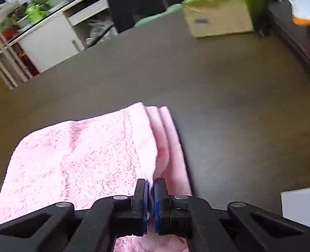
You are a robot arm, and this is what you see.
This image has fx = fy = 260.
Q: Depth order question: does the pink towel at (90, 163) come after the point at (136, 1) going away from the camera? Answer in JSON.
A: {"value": false}
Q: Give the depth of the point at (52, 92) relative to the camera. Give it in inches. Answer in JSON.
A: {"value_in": 17.7}
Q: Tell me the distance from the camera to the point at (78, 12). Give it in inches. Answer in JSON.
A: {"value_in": 56.1}
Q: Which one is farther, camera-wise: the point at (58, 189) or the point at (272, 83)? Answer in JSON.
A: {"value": "point at (272, 83)"}
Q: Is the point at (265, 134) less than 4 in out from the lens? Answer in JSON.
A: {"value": false}
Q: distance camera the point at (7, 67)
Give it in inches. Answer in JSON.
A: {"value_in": 65.1}
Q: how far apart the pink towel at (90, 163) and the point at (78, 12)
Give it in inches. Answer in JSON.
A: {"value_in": 58.5}
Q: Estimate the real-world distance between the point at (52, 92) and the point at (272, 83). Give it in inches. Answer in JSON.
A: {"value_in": 14.8}
